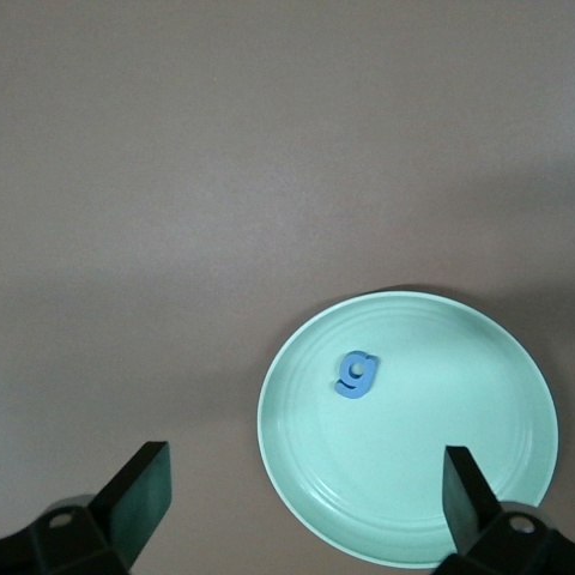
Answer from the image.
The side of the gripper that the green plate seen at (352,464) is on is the right.
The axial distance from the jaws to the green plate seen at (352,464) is 17 centimetres.
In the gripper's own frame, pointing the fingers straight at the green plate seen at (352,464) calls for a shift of 2 centimetres right and 8 centimetres down.
